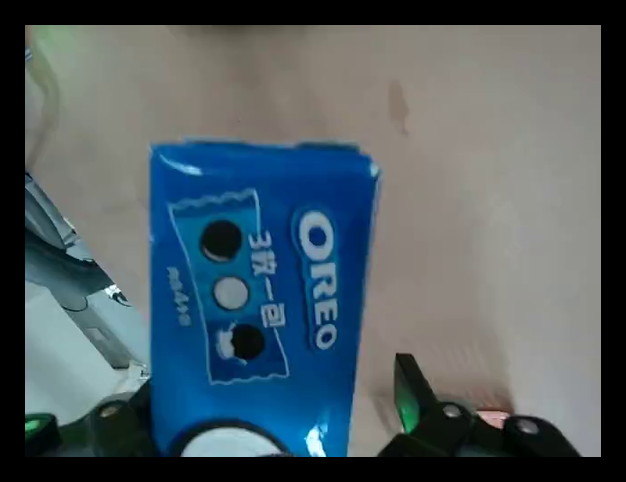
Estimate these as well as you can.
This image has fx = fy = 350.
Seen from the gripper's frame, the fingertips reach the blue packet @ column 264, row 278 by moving 0.2 centimetres to the left, 5.2 centimetres up and 6.7 centimetres back.
